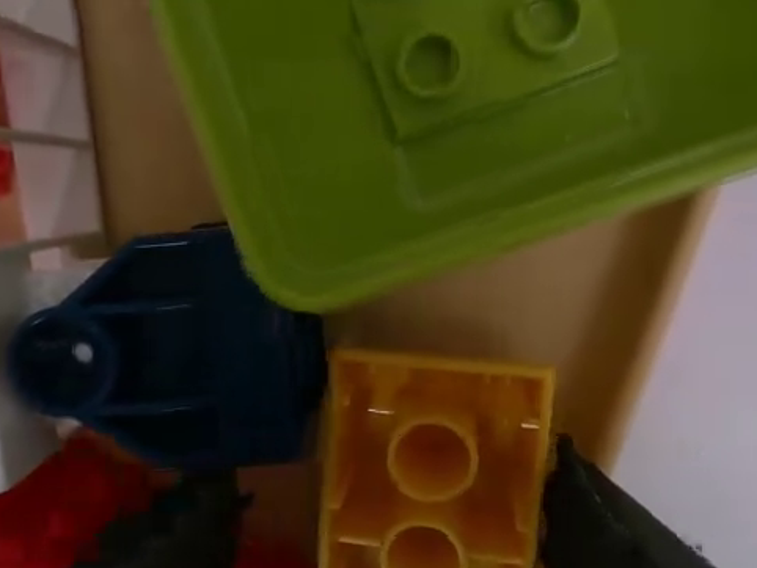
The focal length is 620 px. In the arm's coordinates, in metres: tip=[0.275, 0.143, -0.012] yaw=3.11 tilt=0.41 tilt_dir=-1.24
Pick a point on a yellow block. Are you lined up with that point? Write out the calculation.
Yellow block: pixel (429, 509)
Spot straight below the gripper: (391, 488)
Error right in the picture ~ 0.006 m
Error up in the picture ~ 0.000 m
Picture right, in the arm's axes = (cos(yaw), sin(yaw)) = (cos(3.11), sin(3.11)) = (-1.000, 0.032)
Picture up, in the arm's axes = (-sin(yaw), cos(yaw)) = (-0.032, -1.000)
Move = error right * picture right + error up * picture up = 0.006 * (-1.000, 0.032) + 0.000 * (-0.032, -1.000) = (-0.006, 0.000) m
Target = tip + move = (0.275, 0.143) + (-0.006, 0.000) = (0.269, 0.143) m
Length of the move = sqrt((-0.006)**2 + 0.000**2) = 0.006 m
Lined up (within 0.02 m)? 0.006 < 0.02, so yes
